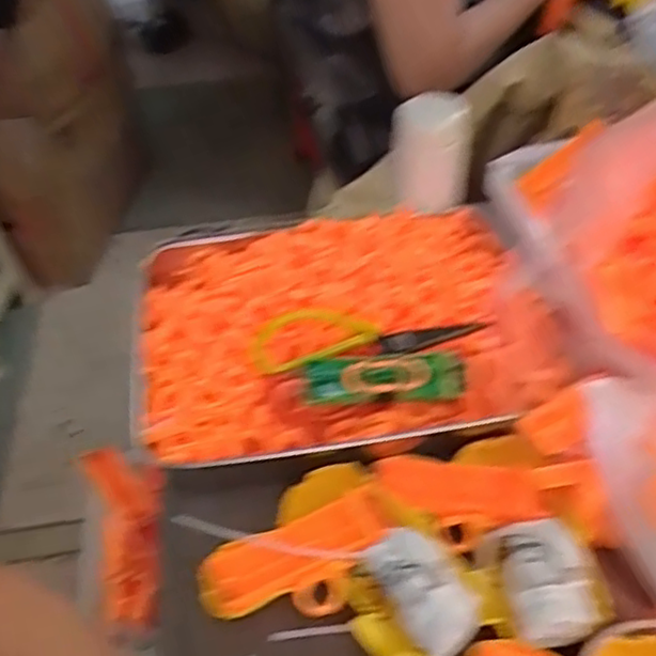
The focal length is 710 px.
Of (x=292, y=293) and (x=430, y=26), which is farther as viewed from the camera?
(x=430, y=26)

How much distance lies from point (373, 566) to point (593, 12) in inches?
39.50

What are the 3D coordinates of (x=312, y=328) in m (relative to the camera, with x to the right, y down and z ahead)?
(-0.011, 0.000, 0.524)

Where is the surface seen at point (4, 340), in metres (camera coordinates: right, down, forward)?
(-0.731, 0.028, 1.605)

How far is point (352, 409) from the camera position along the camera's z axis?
1.608 feet

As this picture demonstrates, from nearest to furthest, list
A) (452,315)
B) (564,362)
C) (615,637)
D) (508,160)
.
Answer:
(615,637) < (564,362) < (452,315) < (508,160)

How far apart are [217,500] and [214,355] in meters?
0.105

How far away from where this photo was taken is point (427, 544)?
1.370 ft

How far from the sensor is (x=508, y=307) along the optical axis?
21.02 inches

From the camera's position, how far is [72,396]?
5.079ft

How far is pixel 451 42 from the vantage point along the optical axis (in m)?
0.978

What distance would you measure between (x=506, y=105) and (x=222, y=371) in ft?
1.900

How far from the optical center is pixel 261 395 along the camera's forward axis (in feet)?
1.625

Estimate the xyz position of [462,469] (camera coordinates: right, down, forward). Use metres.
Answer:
(0.088, 0.093, 0.461)

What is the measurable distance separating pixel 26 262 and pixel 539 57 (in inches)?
55.94

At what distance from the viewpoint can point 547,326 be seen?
0.499 m

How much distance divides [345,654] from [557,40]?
77.1cm

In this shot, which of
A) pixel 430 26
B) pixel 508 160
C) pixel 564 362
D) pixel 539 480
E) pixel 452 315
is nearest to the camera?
pixel 539 480

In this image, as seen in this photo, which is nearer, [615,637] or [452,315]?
[615,637]

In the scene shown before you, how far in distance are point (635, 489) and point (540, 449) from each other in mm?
58

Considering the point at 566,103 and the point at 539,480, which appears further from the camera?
the point at 566,103

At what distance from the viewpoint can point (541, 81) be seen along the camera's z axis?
87.5 cm

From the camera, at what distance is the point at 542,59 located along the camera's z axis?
884 millimetres
